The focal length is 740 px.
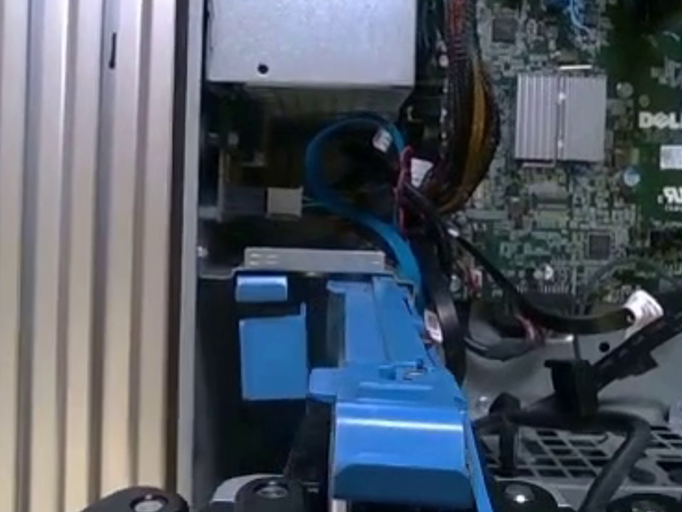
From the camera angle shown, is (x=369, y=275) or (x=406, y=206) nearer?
(x=369, y=275)

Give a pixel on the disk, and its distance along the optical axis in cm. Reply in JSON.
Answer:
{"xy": [399, 479], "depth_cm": 10.5}

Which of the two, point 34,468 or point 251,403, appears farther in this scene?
point 34,468

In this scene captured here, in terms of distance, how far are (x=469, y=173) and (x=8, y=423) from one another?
0.276m

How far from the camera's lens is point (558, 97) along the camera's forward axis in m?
0.357

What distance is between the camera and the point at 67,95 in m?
0.379

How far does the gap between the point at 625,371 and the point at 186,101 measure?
0.151 metres

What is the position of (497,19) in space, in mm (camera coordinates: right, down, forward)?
(77, -116, 356)

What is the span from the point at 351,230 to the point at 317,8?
101mm

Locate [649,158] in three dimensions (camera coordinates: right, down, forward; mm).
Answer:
(153, -49, 365)

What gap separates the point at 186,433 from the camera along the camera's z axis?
0.223 metres

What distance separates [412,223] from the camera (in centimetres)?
29.8

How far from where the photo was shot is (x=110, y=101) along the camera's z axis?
379mm

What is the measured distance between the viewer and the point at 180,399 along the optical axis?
223 mm

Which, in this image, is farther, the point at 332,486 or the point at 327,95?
the point at 327,95

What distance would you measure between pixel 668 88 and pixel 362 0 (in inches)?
8.41

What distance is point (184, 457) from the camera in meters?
0.222

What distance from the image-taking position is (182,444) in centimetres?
22.2
